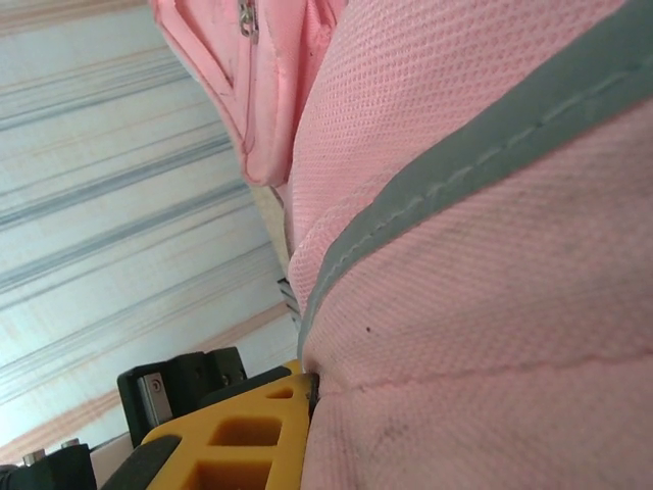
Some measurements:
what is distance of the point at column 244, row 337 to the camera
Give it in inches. 27.3
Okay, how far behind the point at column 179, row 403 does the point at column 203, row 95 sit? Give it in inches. 16.4
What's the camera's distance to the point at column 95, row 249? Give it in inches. 22.5
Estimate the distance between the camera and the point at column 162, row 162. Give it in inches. 23.4
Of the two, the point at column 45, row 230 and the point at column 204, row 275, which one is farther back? point at column 204, row 275
